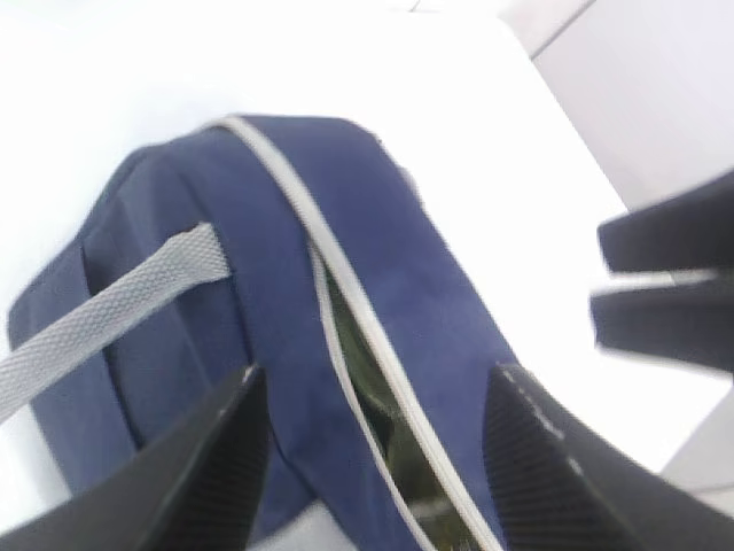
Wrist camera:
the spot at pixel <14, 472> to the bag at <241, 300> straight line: 22.5 cm
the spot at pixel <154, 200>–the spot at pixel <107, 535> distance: 14.3 cm
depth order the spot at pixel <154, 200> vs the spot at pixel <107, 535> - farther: The spot at pixel <154, 200>
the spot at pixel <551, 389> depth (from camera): 54.9 cm
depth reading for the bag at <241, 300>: 18.0 cm
